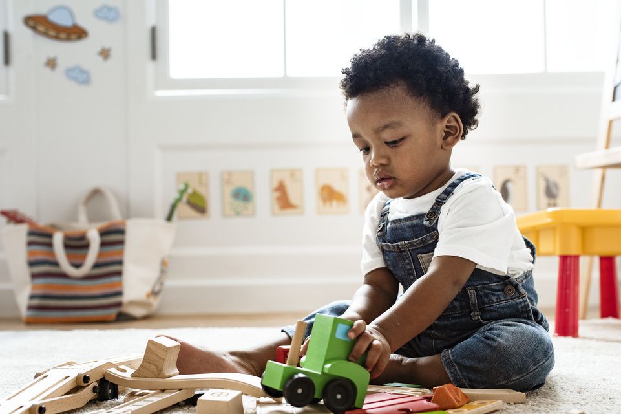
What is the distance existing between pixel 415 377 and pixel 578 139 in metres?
1.29

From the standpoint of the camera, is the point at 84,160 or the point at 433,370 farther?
the point at 84,160

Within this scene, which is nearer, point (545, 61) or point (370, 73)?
point (370, 73)

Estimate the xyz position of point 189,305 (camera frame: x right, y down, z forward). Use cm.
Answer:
(-34, 28, 179)

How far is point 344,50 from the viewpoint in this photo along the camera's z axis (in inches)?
74.7

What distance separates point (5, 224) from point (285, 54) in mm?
947

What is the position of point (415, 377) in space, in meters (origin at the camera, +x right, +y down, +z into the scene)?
(0.13, 0.21, 0.77)

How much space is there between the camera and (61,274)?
1637 mm

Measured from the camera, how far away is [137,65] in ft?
5.95

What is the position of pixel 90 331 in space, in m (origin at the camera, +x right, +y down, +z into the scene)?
(-0.47, 0.27, 1.36)

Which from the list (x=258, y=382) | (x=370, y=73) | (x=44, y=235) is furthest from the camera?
(x=44, y=235)

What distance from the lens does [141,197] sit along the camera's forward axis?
1.81m

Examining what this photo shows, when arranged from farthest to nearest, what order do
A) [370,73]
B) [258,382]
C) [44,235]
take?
[44,235]
[370,73]
[258,382]

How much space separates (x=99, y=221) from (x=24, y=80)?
463 mm

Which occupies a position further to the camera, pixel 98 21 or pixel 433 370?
pixel 98 21

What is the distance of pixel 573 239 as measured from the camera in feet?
3.87

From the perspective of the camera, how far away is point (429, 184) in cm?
85

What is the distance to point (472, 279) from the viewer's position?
2.63 ft

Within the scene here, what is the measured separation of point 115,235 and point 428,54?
108 centimetres

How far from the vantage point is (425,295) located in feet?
2.29

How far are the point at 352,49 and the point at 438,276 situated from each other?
4.28 feet

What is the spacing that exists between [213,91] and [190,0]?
0.29 m

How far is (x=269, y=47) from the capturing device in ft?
6.14
